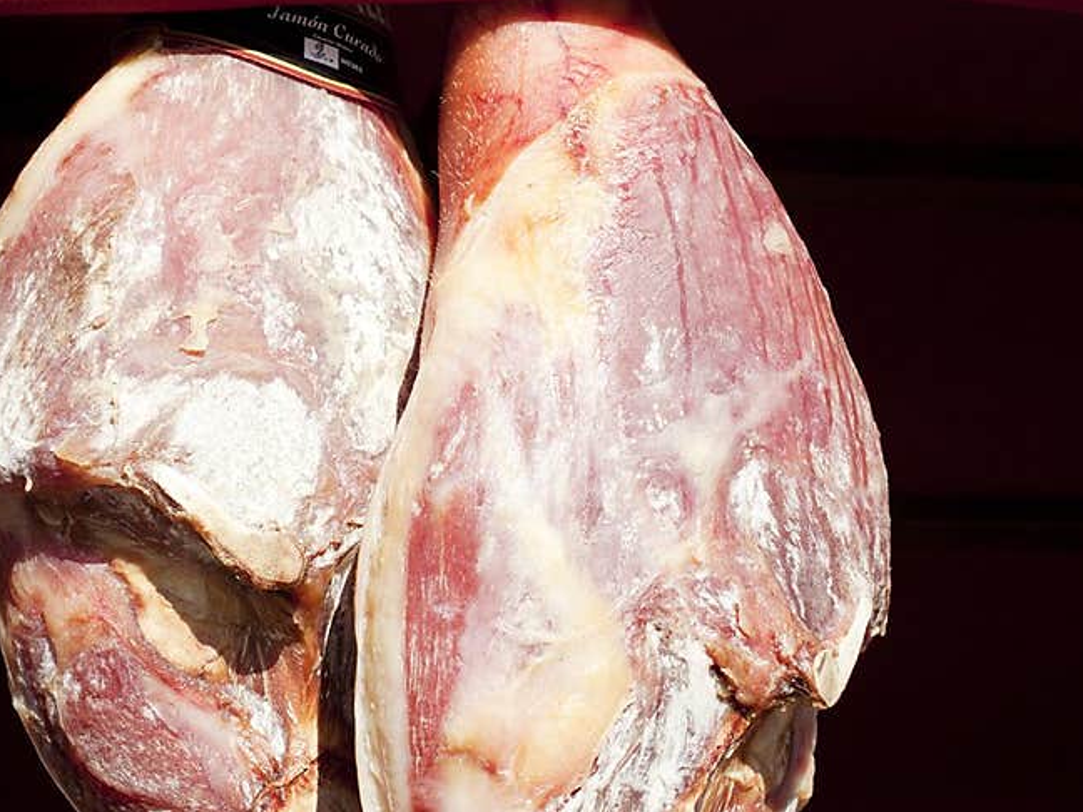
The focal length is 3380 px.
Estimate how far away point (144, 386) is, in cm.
145.2
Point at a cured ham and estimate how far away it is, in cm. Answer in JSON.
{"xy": [607, 547], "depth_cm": 142.6}
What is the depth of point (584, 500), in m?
1.43
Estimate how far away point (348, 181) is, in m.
1.51
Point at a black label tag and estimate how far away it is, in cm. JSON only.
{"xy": [306, 42], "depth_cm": 152.8}
